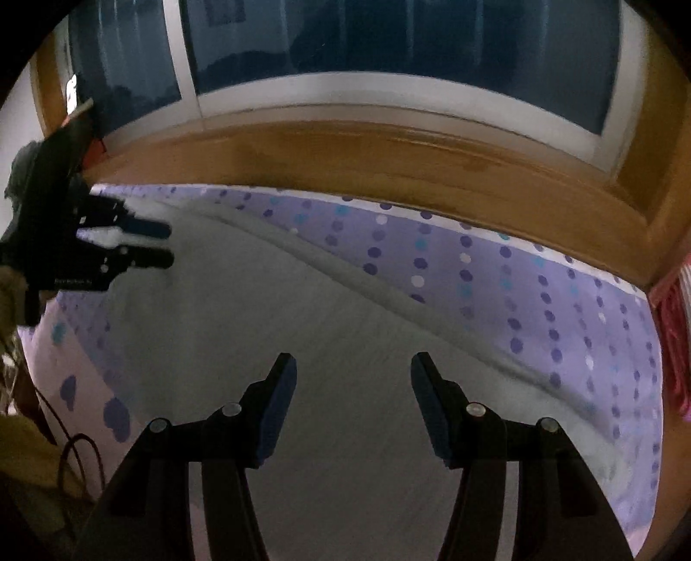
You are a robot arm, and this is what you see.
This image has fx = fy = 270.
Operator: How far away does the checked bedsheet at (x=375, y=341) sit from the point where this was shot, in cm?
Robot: Can't see any checked bedsheet
Operator: I'm wondering how far pixel (x=468, y=360) is from pixel (x=160, y=394). Answer in cm.
Robot: ~24.6 cm
Operator: Find the dotted purple bedsheet and give the pixel.
Robot: (x=497, y=276)
